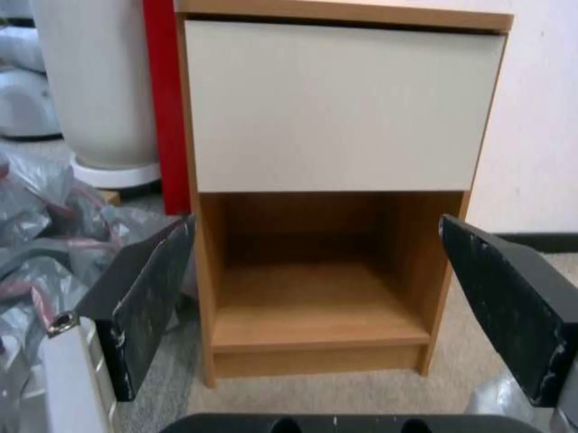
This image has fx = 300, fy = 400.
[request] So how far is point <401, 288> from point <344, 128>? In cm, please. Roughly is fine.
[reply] I get 34 cm.
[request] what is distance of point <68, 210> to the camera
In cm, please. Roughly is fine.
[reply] The depth is 67 cm.
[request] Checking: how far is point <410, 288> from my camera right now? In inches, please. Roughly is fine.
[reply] Maybe 23 in.
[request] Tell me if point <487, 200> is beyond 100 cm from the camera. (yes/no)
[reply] No.
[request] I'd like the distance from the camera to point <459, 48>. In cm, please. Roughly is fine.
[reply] Point <459, 48> sits about 34 cm away.
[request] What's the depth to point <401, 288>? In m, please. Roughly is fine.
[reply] About 0.59 m.
